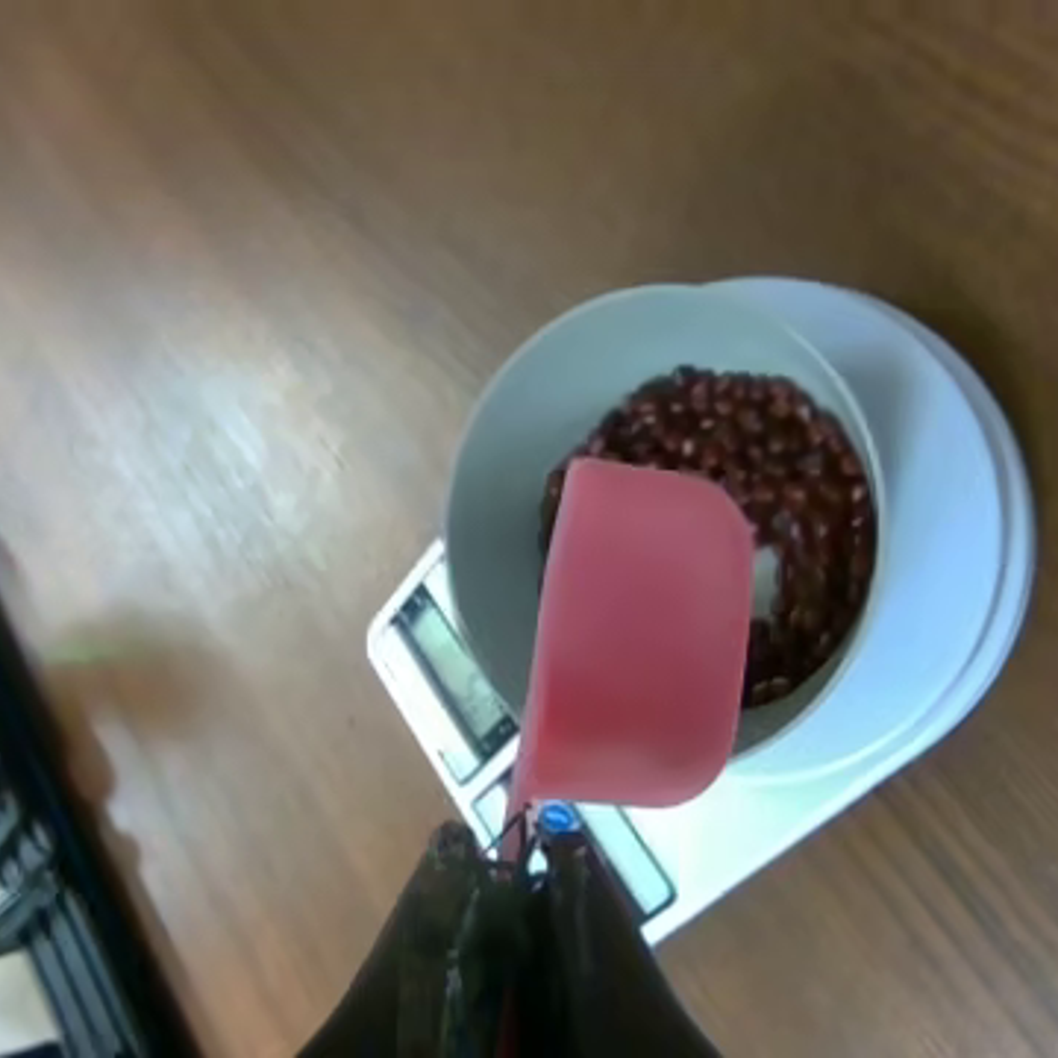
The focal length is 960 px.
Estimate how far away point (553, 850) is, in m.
0.085
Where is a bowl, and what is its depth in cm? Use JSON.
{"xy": [492, 483], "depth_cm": 27.3}
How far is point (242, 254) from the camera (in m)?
0.449
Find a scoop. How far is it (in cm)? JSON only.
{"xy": [633, 636], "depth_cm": 11.9}
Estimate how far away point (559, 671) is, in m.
0.117
